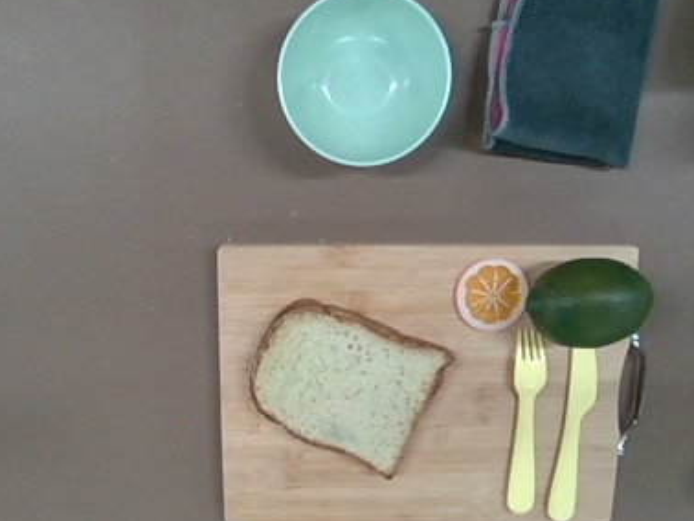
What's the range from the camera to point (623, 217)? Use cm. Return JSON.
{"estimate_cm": 58.0}
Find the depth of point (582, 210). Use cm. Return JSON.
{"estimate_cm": 57.7}
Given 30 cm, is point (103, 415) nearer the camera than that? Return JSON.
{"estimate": false}
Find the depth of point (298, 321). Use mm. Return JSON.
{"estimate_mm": 546}
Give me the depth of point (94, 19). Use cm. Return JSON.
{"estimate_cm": 52.8}
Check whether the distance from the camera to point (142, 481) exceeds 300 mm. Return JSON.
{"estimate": true}
